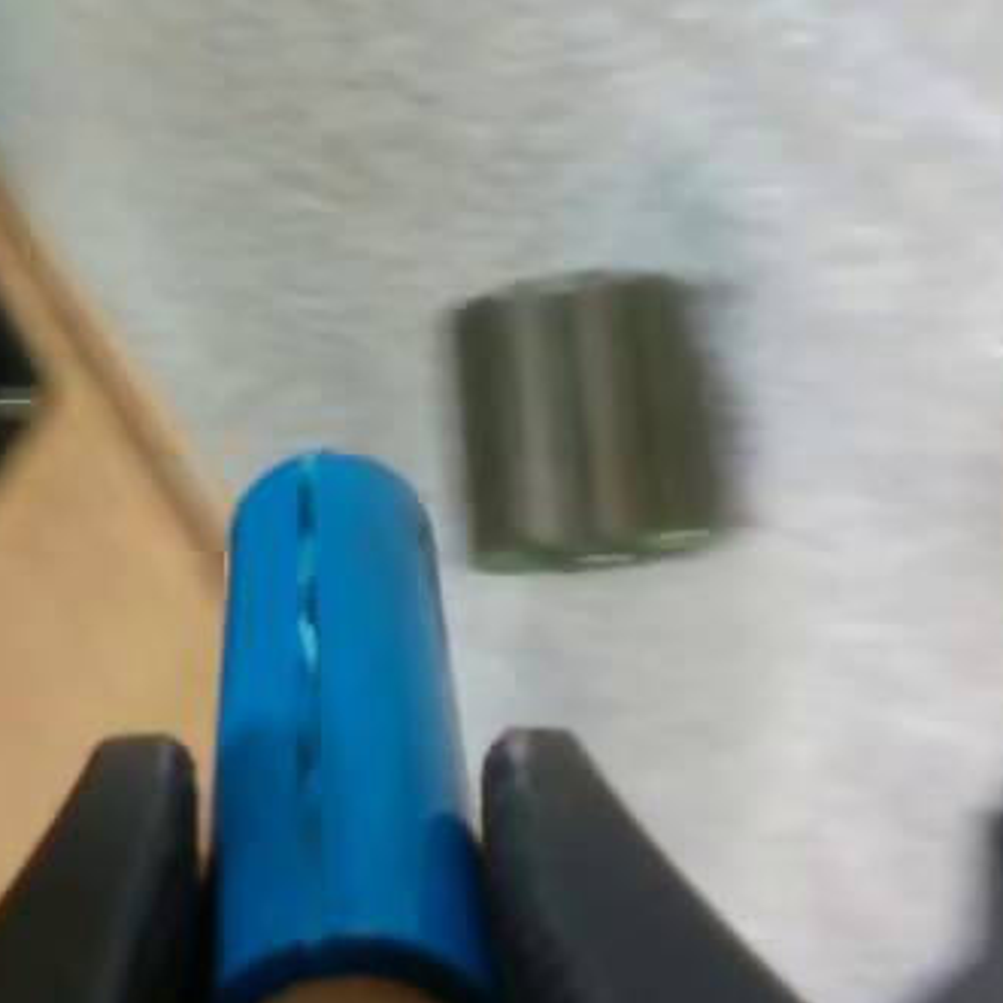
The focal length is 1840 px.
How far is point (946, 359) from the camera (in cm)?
27.1
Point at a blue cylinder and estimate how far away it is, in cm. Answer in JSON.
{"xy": [340, 825], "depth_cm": 10.0}
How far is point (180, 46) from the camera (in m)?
0.407
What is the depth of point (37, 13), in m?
0.448
